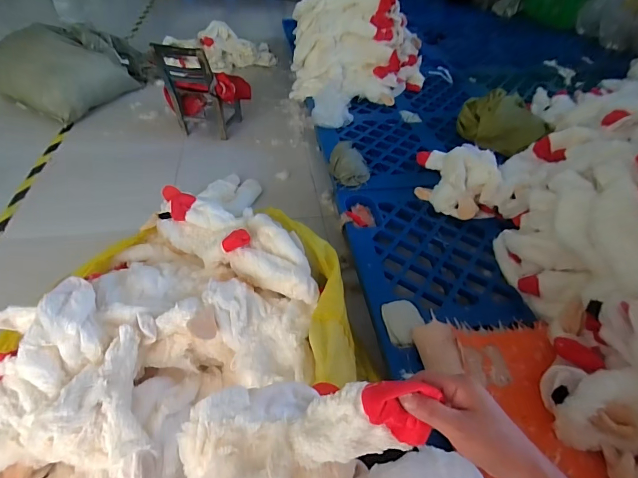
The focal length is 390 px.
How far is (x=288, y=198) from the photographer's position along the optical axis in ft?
5.414

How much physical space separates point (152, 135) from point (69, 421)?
5.396 feet

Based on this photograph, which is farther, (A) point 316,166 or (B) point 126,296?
(A) point 316,166

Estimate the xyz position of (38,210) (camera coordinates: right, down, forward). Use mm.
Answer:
(-1109, -112, 1536)

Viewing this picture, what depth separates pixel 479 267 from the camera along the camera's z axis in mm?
1218

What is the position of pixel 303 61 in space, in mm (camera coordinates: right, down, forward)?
(-91, -1023, 2233)

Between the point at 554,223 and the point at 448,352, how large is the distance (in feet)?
1.639

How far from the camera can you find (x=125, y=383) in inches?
31.69

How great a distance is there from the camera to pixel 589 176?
3.674 feet

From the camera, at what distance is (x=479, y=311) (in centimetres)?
107.0

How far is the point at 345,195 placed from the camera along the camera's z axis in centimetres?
145.3

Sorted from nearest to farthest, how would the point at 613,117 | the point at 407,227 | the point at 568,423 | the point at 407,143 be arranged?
the point at 568,423 < the point at 407,227 < the point at 613,117 < the point at 407,143

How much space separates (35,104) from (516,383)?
250.0 centimetres

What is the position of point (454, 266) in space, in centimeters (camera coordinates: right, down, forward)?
(41.8, 8.6, 119.9)

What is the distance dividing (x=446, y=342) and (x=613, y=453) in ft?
1.180

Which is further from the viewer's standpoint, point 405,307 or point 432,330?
point 405,307

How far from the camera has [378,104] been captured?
2120 mm

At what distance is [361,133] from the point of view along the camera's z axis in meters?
1.828

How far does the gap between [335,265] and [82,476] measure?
0.704m

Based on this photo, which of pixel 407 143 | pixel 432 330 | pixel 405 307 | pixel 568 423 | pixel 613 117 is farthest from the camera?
pixel 407 143

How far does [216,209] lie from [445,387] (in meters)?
0.949

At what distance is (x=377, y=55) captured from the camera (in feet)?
6.930

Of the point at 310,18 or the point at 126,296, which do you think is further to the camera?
the point at 310,18
